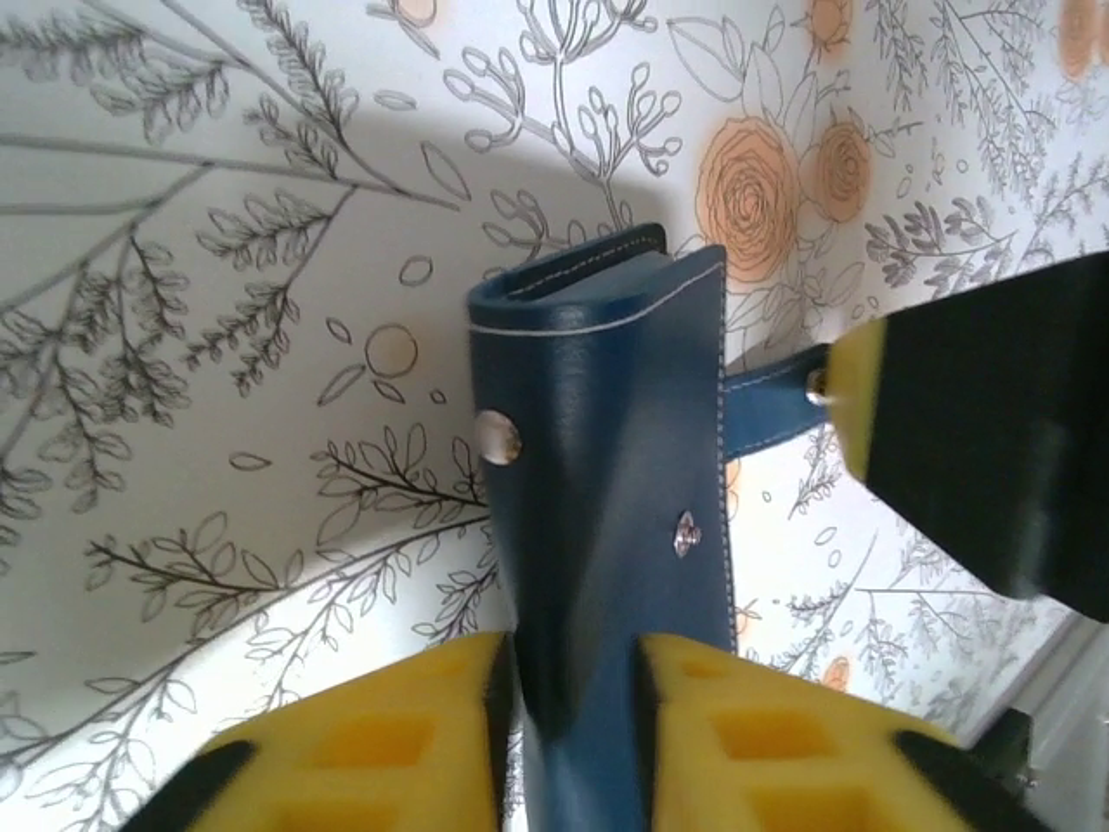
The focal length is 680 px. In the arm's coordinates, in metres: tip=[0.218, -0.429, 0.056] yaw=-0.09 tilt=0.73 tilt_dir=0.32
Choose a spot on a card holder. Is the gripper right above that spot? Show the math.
Card holder: pixel (607, 451)
Spot straight below the gripper: (565, 659)
Offset right in the picture ≈ 0.007 m
Offset up in the picture ≈ 0.029 m
Picture right, in the arm's axes = (cos(yaw), sin(yaw)) = (cos(-0.09), sin(-0.09)) = (0.996, -0.090)
Picture up, in the arm's axes = (-sin(yaw), cos(yaw)) = (0.090, 0.996)
Move = offset right × picture right + offset up × picture up = 0.007 × (0.996, -0.090) + 0.029 × (0.090, 0.996) = (0.010, 0.028) m
Goal = tip + move = (0.218, -0.429) + (0.010, 0.028) = (0.228, -0.401) m
Distance to move = √(0.010² + 0.028²) = 0.030 m
Lined up (within 0.02 m)? 0.030 ≥ 0.02, so no
